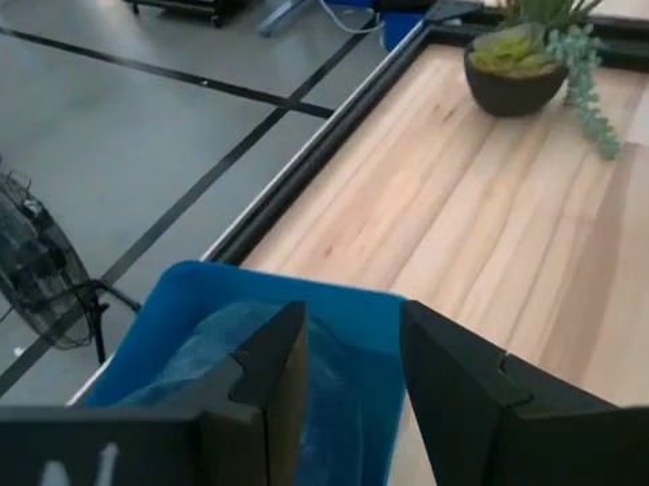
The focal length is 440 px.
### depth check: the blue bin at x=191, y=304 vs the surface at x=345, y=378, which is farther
The blue bin at x=191, y=304

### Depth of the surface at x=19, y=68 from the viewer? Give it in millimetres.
2876 mm

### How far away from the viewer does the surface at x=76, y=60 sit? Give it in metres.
2.814 m

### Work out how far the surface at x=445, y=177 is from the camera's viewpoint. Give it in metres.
0.414 m

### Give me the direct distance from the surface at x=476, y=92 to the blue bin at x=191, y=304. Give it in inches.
13.5 in

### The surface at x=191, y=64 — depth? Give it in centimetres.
252.3 cm

